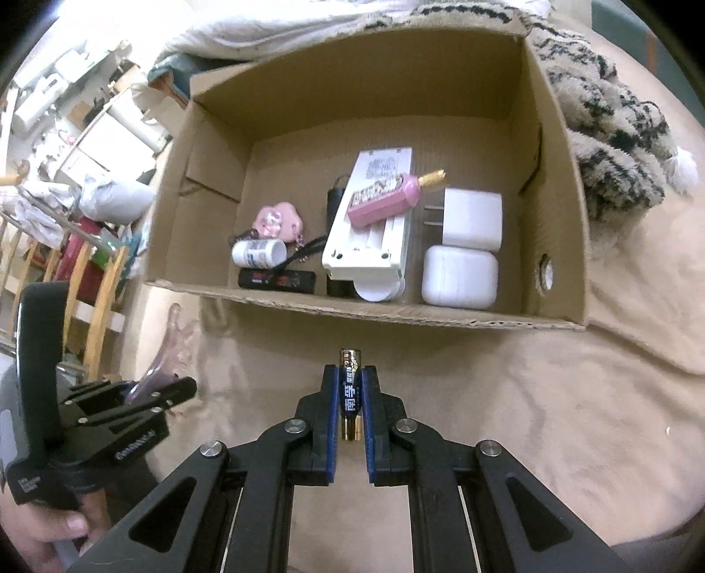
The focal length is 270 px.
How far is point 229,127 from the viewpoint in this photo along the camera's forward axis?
222mm

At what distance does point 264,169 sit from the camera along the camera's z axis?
25.6 cm

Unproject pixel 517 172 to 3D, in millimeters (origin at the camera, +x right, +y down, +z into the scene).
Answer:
(134, -108, 168)

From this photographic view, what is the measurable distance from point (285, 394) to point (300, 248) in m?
0.126

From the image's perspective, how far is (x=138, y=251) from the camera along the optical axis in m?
1.271

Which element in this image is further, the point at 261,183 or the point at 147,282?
the point at 261,183

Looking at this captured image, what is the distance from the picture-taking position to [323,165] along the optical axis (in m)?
0.231

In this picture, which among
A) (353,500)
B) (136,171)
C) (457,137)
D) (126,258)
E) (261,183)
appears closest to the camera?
(353,500)

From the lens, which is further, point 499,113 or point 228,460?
point 499,113

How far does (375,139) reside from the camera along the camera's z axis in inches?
8.40

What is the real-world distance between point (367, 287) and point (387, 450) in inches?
4.25

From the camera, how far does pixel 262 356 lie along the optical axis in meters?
0.220

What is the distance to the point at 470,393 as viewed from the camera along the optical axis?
164mm

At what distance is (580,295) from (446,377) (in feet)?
0.355

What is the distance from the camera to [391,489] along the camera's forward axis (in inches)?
6.16

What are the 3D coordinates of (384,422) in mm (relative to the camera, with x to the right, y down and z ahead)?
(11, 37, 80)

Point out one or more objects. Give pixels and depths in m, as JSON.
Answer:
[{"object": "battery", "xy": [351, 392], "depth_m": 0.110}, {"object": "blanket", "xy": [529, 419], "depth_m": 0.143}, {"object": "box", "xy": [555, 185], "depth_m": 0.101}]

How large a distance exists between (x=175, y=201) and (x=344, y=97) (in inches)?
6.84
